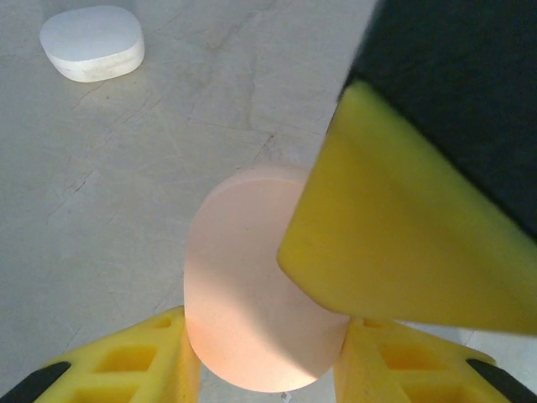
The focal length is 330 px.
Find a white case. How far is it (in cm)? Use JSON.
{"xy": [92, 43], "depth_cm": 19.9}
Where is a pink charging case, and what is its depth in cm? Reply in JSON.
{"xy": [260, 295], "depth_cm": 7.3}
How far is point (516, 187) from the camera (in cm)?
3.1
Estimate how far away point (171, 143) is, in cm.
21.5
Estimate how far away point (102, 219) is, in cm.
19.2
